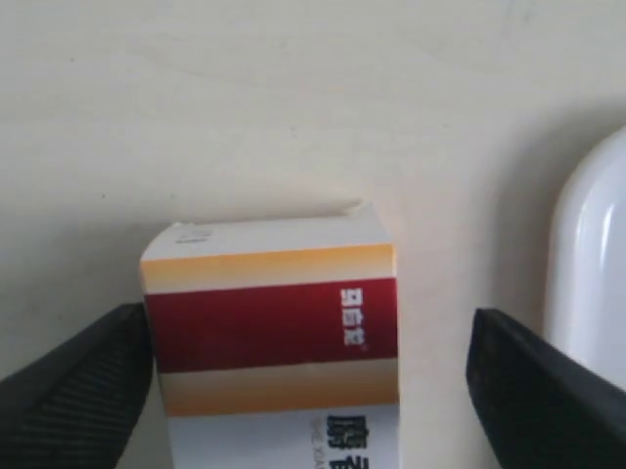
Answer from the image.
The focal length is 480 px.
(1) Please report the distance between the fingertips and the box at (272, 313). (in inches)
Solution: Around 0.7 in
